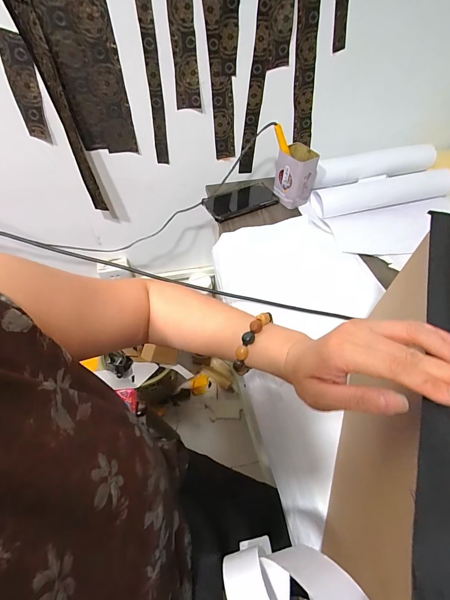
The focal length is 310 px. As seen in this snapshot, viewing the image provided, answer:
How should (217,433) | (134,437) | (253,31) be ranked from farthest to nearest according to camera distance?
(217,433)
(253,31)
(134,437)

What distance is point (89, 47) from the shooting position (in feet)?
1.831

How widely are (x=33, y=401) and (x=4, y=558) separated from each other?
0.079m

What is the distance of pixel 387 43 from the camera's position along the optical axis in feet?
2.046

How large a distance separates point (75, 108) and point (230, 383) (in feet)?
3.216

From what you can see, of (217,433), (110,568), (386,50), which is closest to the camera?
(110,568)

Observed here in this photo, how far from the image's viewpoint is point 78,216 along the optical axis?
0.800 m

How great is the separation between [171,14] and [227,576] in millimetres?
794

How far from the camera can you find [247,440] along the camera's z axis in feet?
3.622

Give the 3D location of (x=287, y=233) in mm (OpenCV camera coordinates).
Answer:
(133, -140, 662)

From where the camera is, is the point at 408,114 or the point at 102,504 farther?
the point at 408,114

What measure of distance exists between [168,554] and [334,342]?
0.772 feet

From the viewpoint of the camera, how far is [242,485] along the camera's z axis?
1.814 feet

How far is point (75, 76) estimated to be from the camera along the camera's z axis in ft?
1.915

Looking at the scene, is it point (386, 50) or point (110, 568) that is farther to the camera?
point (386, 50)

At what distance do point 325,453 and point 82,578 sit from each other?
12.00 inches

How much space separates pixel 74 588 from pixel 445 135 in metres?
1.052

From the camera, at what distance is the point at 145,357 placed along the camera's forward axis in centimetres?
90.4

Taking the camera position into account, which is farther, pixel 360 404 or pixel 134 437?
pixel 134 437

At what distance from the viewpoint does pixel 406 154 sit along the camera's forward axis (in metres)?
0.753

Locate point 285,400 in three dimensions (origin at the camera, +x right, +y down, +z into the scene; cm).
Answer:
(8.9, 14.7, 45.9)

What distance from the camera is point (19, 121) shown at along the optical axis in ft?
2.056

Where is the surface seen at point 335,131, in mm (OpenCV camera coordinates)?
(265, -404, 752)
